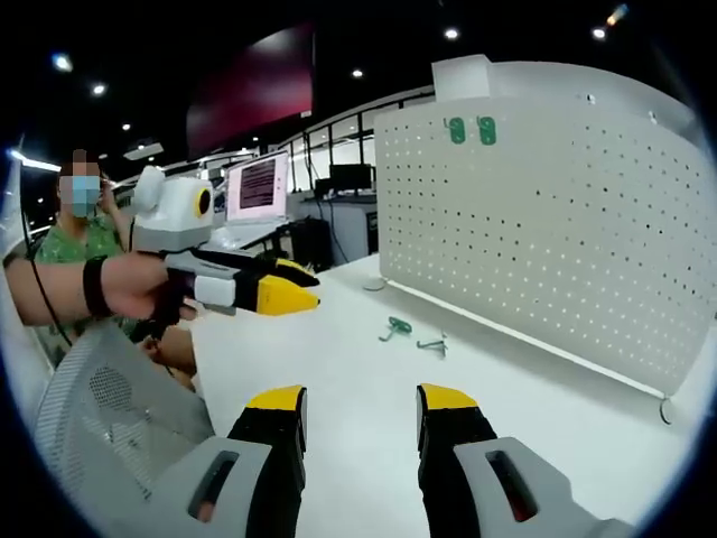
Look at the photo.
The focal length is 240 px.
closer: the spot at pixel (x=171, y=248) or the spot at pixel (x=547, y=359)	The spot at pixel (x=171, y=248).
depth at the spot at pixel (x=383, y=296)	489 millimetres.
depth at the spot at pixel (x=465, y=131)	287 millimetres.
closer to camera (the spot at pixel (x=387, y=232) vs the spot at pixel (x=524, y=339))	The spot at pixel (x=524, y=339).
